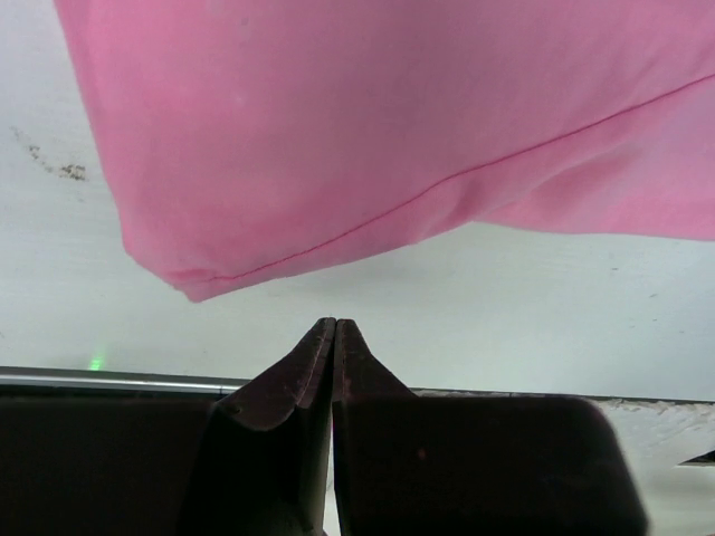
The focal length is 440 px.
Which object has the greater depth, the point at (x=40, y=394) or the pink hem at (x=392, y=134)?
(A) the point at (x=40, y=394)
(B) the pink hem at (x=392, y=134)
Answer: A
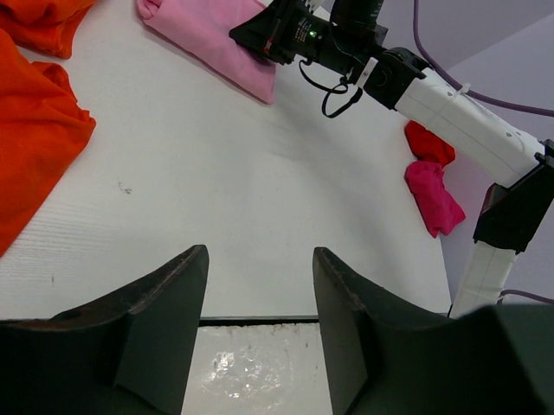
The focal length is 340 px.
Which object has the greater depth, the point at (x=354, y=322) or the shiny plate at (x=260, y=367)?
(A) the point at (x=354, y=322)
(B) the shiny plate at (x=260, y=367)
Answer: B
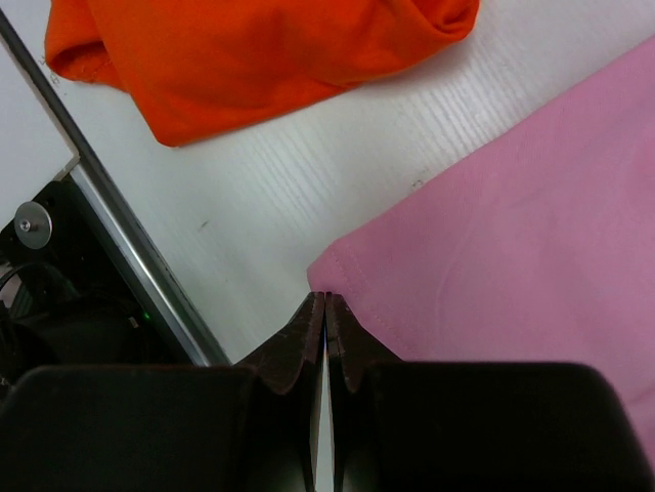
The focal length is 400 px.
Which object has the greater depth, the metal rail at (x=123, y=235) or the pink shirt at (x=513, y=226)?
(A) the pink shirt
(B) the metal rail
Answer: B
